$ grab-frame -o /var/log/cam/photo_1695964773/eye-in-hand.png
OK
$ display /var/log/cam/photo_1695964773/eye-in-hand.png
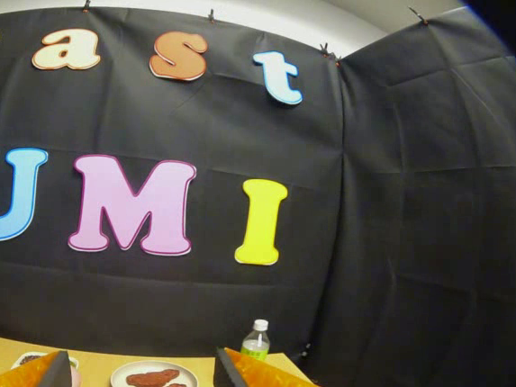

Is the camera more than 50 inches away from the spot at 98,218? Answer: No
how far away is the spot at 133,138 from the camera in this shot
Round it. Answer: Around 30 inches
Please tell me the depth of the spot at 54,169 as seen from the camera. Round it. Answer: Around 25 inches
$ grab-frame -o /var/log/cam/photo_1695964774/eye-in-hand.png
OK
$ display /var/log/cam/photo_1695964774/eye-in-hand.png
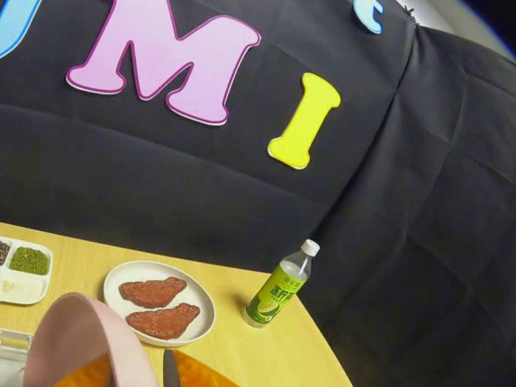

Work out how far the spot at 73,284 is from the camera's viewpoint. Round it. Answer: Around 14 inches
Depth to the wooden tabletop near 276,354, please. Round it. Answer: Around 18 inches
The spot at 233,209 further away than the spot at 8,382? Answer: Yes
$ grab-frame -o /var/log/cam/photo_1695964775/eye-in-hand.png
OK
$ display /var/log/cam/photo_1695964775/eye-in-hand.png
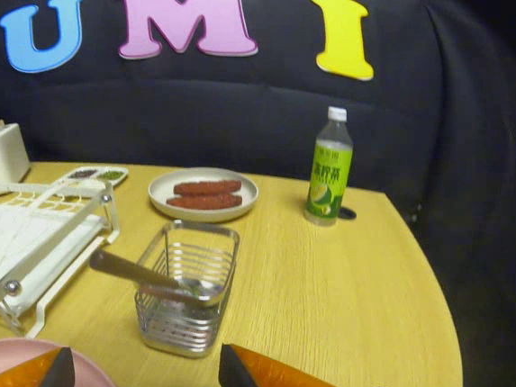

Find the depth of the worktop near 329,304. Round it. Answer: Around 12 inches
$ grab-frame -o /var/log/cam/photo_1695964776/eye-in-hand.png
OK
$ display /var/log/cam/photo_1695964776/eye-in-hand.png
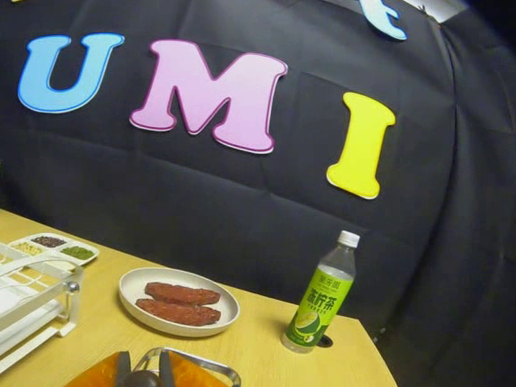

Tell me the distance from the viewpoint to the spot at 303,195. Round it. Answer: Around 27 inches
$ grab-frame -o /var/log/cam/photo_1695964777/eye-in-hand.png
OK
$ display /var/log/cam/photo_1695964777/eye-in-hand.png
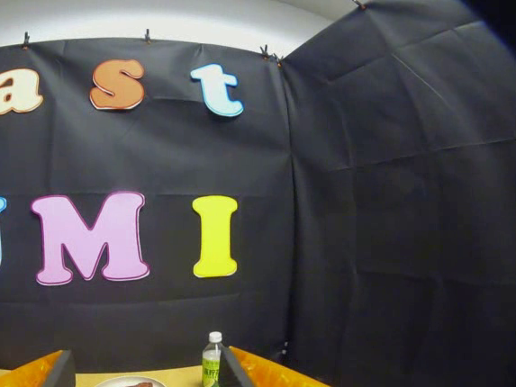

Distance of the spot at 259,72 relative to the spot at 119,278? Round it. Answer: Around 44 inches
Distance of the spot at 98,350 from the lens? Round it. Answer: Around 25 inches
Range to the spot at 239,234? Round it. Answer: Around 39 inches
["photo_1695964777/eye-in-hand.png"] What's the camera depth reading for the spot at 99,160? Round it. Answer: Around 31 inches
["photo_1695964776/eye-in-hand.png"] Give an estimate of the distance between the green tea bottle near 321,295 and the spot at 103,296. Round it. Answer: Around 13 inches
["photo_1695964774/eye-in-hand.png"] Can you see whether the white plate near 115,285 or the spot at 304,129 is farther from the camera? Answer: The spot at 304,129
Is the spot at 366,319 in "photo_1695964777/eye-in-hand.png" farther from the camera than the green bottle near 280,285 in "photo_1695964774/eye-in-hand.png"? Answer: Yes
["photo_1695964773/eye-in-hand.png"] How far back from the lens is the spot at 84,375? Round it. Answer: Around 17 inches
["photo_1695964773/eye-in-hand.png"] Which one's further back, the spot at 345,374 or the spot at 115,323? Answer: The spot at 345,374
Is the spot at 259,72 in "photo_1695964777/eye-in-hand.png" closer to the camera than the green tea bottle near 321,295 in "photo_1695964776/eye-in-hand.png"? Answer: No
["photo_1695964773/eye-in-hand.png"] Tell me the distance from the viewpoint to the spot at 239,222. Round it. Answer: Around 35 inches
